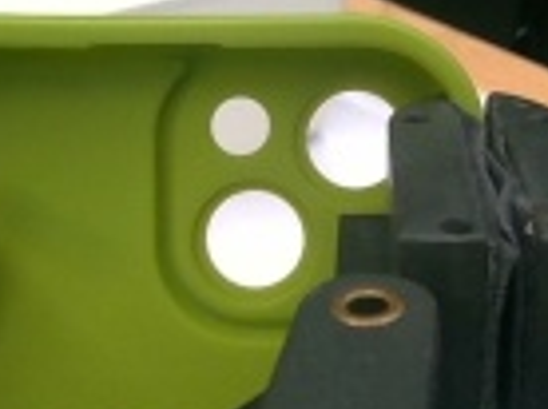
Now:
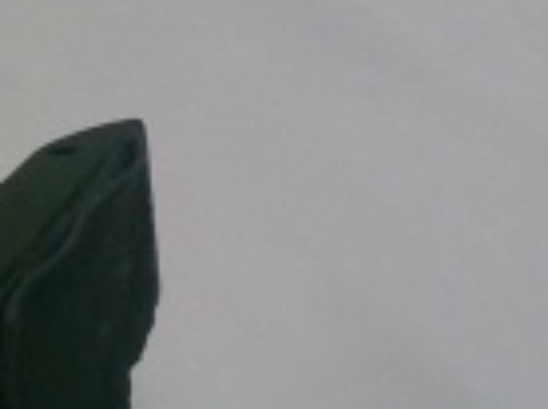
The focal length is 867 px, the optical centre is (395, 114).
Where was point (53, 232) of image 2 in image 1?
on the gripper
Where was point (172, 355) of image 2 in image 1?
out of view
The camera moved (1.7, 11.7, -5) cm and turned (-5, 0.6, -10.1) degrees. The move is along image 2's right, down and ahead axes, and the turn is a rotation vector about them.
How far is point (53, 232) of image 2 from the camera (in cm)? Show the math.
Match in image 1: it moves with the camera, so can't triangulate
Estimated depth ≈ 7.3 cm
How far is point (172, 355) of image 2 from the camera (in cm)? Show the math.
Match in image 1: out of view, so can't triangulate
Estimated depth ≈ 18.7 cm
